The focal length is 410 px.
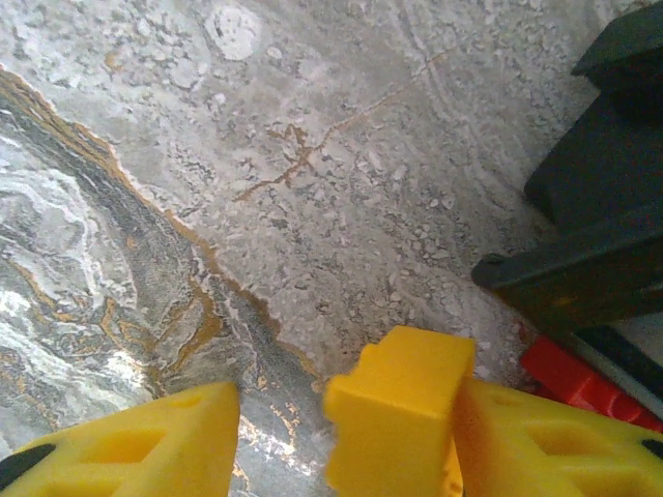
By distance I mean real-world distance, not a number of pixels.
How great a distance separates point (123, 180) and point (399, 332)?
7.1cm

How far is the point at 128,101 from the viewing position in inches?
3.15

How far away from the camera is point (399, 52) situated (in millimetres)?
86

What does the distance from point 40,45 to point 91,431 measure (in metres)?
0.071

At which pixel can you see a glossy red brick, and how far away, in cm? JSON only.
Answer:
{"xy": [575, 378], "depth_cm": 9.2}

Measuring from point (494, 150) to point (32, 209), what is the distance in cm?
10.0

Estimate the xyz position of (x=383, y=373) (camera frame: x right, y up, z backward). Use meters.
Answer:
(0.010, -0.026, -0.086)

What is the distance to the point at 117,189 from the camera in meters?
0.083

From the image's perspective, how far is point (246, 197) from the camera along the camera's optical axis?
0.088m

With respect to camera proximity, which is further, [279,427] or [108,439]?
[279,427]

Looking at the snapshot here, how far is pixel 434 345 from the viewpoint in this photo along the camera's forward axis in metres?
0.094

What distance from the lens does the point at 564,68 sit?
0.092 meters

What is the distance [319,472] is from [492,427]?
2.25 inches

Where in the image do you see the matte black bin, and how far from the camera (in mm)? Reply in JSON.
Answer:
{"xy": [601, 238], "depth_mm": 55}

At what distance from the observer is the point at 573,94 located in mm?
94

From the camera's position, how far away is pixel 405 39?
0.086 m

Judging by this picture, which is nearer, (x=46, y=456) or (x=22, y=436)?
(x=46, y=456)

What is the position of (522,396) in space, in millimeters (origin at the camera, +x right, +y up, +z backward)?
(36, -28, -78)
